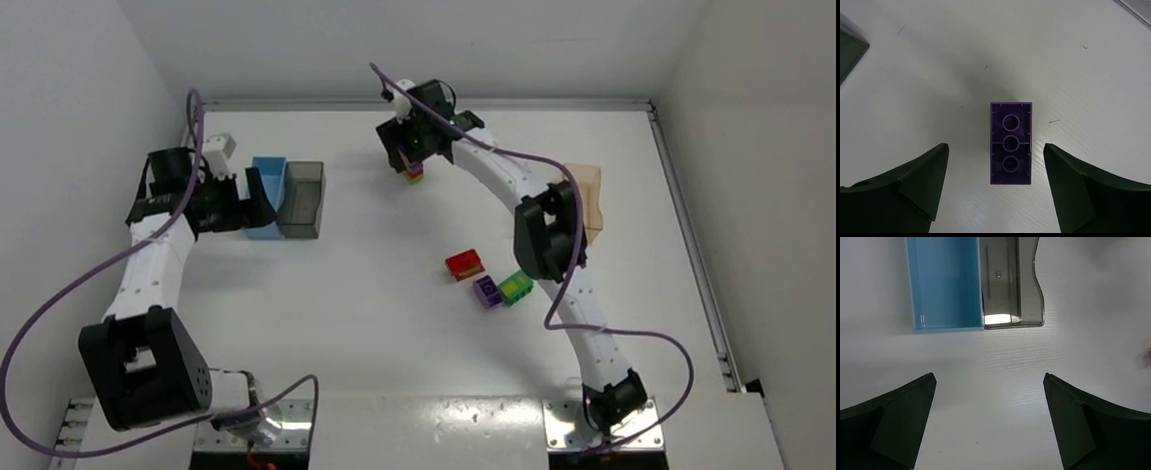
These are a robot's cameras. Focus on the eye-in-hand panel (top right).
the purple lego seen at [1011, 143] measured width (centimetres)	3.1
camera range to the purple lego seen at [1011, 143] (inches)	5.7
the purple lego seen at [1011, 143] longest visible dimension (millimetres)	63
